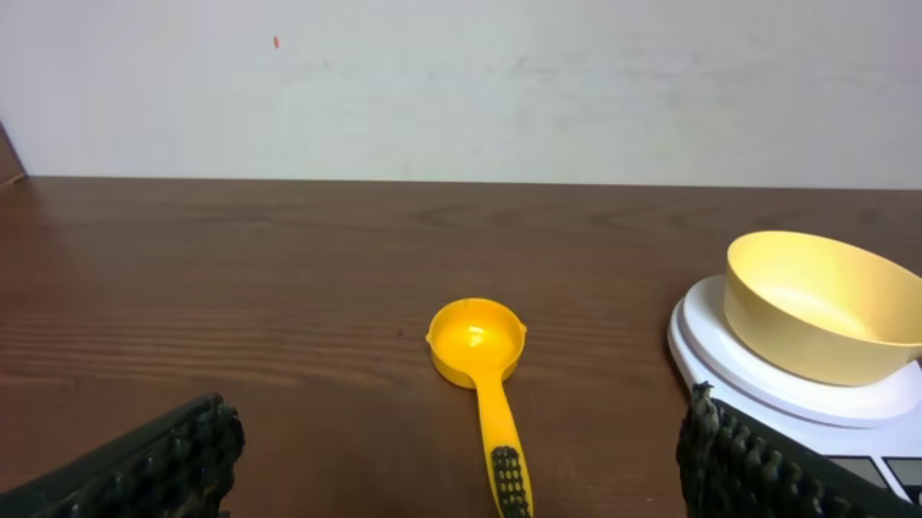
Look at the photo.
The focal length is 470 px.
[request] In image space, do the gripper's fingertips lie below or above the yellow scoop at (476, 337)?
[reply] below
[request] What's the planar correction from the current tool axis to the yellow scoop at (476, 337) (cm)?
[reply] right by 0.9 and down by 13.4
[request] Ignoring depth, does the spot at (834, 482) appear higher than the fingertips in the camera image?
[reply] no
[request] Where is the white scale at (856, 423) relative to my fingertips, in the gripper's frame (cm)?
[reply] right by 22.1, down by 12.5 and forward by 12.3
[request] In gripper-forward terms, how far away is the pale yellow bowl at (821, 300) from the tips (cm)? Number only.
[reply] 21.2
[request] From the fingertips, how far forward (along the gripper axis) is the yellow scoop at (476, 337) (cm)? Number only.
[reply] 21.8
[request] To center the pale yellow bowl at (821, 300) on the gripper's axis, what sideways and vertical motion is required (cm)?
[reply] right by 25.3 and down by 9.8
